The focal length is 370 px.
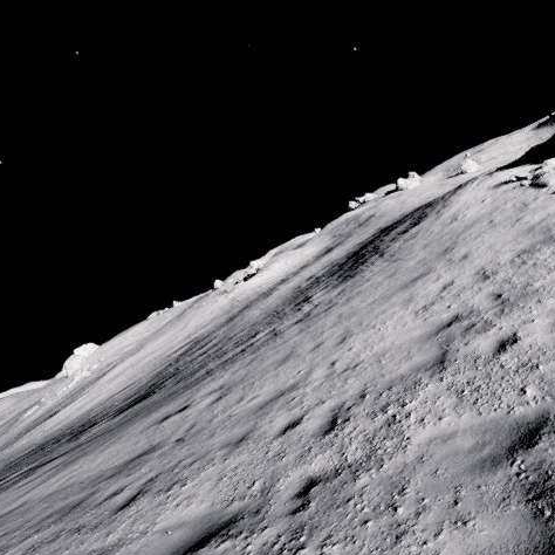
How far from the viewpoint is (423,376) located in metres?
6.44

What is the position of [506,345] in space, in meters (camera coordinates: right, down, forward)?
(3.85, 1.14, 6.02)

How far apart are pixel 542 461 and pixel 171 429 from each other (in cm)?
963

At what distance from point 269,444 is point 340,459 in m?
1.85

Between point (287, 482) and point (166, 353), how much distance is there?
107 feet

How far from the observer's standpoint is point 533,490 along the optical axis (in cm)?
336

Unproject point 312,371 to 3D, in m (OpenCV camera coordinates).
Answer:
(0.91, 2.32, 9.51)

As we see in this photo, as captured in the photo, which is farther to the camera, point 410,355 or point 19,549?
point 19,549

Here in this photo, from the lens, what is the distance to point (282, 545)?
436cm

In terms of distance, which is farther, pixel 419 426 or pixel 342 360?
pixel 342 360

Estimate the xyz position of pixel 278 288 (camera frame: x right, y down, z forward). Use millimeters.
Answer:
(234, 948, 35000)

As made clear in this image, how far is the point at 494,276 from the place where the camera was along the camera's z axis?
9.02 metres

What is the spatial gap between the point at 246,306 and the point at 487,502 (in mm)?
33489

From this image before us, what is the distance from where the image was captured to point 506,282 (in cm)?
840

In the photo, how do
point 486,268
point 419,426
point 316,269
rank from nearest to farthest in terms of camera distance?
1. point 419,426
2. point 486,268
3. point 316,269

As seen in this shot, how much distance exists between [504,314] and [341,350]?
4.01 m

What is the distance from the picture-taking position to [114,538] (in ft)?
21.4

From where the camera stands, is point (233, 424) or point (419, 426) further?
point (233, 424)

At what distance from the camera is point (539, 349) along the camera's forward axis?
5502 mm

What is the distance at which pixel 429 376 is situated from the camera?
6332 mm

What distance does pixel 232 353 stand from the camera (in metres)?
18.2

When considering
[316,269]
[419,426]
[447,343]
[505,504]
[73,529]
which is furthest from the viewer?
[316,269]

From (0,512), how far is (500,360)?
13803mm
